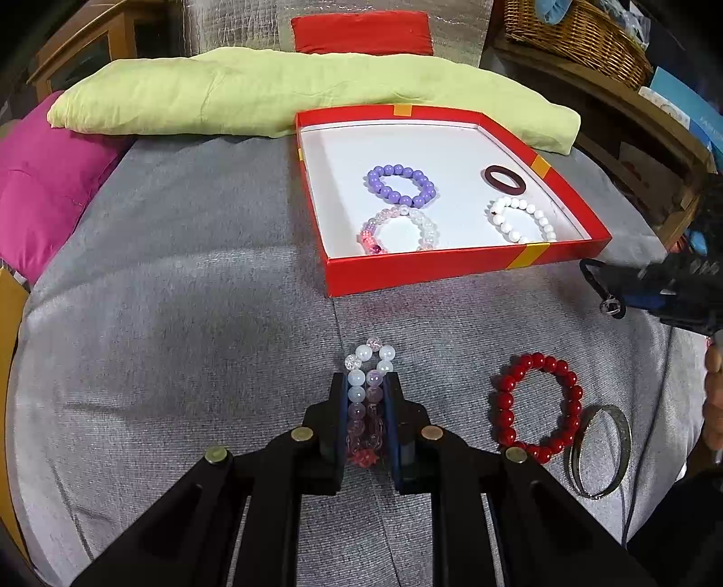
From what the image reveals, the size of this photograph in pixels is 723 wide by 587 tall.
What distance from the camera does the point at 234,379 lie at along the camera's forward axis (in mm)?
127

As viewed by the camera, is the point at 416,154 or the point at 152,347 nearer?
the point at 152,347

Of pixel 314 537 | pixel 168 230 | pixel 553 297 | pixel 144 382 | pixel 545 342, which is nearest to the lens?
pixel 314 537

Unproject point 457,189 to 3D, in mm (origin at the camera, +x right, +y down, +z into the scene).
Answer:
(85, -108, 220)

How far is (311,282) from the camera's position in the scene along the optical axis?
16.5 cm

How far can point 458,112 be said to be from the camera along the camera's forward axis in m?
0.30

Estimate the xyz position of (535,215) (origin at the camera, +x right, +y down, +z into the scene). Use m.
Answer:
(0.160, -0.087, 0.207)

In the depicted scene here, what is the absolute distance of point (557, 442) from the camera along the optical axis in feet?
0.35

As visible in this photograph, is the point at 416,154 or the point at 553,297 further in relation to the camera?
the point at 416,154

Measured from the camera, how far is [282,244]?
0.18 m

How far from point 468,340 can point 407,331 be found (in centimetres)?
3.5

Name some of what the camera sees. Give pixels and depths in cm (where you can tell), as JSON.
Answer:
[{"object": "grey cushion", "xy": [180, 316], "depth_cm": 14.4}, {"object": "dark ring", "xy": [504, 180]}, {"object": "pink-and-white bead bracelet", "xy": [368, 393]}, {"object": "purple bead bracelet", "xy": [401, 186]}, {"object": "red box", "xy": [452, 270], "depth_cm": 16.2}, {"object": "white bead bracelet", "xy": [521, 219]}]

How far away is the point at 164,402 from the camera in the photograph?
4.50 inches

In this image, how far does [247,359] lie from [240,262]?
0.235 ft

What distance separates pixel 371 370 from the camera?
12.6 centimetres

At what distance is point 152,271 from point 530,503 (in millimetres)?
240

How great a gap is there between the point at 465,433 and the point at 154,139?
1.577ft

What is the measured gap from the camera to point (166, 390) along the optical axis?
118mm
